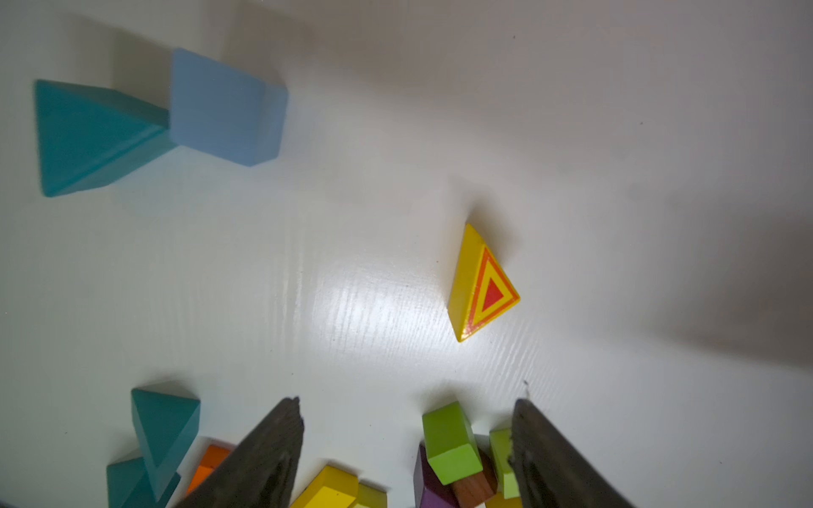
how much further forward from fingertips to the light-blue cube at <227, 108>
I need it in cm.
4.9
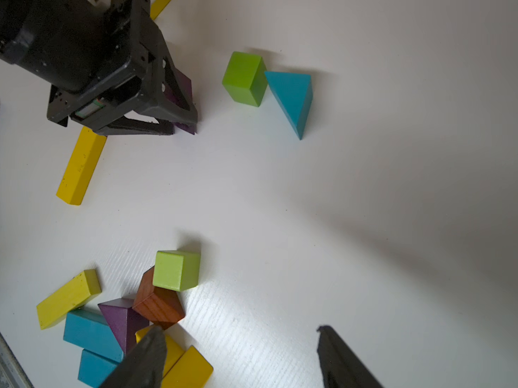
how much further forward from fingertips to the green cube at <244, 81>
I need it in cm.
16.9
